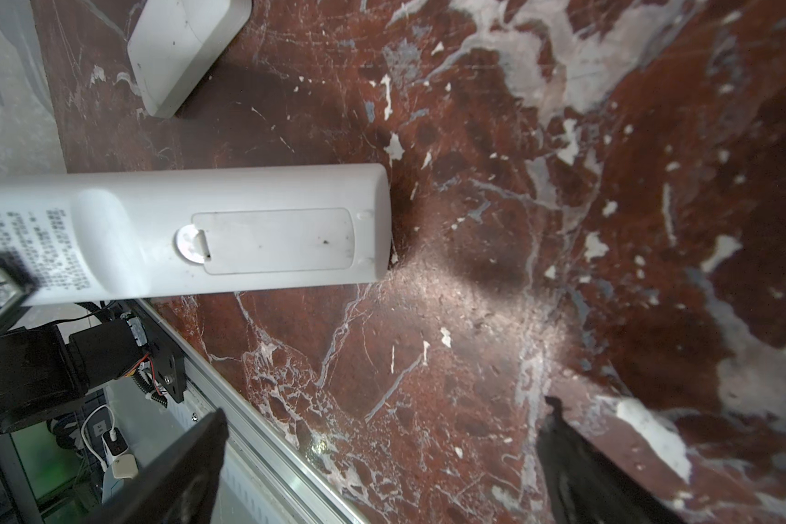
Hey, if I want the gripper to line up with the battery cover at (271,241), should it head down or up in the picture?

up

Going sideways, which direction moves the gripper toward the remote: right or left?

left

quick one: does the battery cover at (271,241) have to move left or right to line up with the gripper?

right

